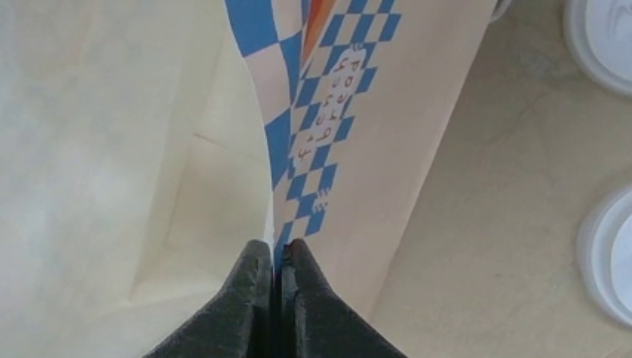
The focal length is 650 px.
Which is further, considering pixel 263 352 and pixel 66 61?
pixel 66 61

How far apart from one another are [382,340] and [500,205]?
0.335 m

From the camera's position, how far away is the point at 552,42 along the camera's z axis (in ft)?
1.303

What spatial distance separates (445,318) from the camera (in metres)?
0.415

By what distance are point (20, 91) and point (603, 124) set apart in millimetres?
321

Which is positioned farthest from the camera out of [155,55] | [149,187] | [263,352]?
[149,187]

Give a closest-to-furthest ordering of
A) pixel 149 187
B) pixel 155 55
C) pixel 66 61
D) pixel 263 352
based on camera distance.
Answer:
pixel 263 352 < pixel 66 61 < pixel 155 55 < pixel 149 187

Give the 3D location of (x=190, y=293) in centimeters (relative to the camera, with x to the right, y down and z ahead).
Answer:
(-7.7, 7.0, 38.9)

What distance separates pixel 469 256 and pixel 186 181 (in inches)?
7.19

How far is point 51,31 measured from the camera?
0.259m

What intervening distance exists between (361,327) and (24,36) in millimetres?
213

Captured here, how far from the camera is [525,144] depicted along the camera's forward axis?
1.319 ft

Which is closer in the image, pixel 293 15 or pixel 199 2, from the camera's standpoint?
pixel 293 15

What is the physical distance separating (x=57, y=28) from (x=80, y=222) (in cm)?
10.0

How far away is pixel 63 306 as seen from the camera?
12.43 inches

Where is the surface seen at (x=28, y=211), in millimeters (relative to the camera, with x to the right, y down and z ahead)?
(-129, 15, 282)

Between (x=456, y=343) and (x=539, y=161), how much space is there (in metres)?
0.126

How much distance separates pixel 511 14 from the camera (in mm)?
402

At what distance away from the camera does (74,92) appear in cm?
28.4

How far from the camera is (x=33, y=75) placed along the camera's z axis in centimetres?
26.1

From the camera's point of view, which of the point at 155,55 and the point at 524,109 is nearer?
the point at 155,55

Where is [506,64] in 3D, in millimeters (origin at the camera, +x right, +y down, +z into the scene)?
(117, -70, 403)

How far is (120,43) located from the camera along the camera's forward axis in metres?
0.292
